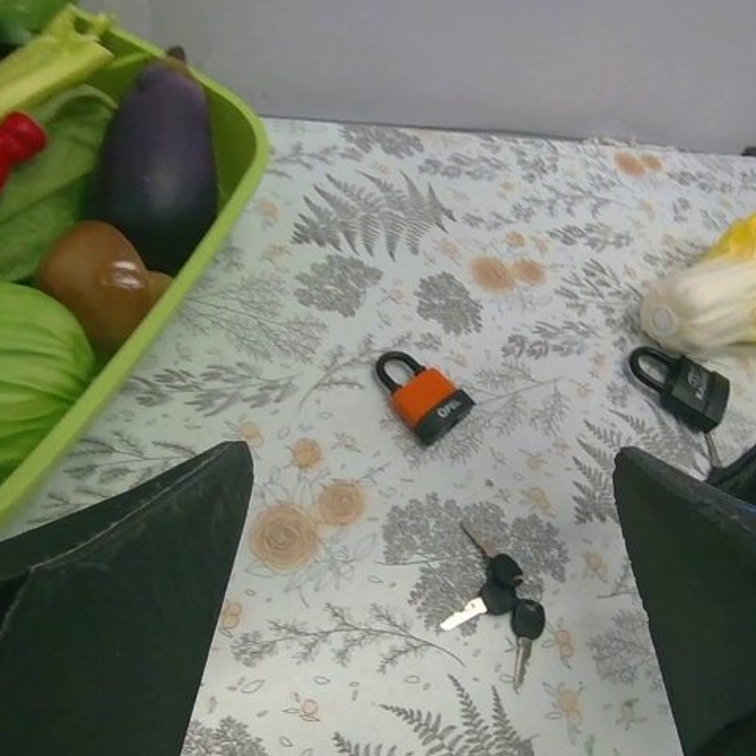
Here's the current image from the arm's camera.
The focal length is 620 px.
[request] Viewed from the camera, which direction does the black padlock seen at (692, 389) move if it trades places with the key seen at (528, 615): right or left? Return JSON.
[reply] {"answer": "left"}
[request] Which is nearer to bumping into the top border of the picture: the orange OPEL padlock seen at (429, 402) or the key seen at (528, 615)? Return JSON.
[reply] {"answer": "the orange OPEL padlock"}
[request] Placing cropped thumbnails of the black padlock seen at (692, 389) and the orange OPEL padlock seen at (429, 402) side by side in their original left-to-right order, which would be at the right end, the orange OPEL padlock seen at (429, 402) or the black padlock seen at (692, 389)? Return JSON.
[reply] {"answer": "the black padlock"}
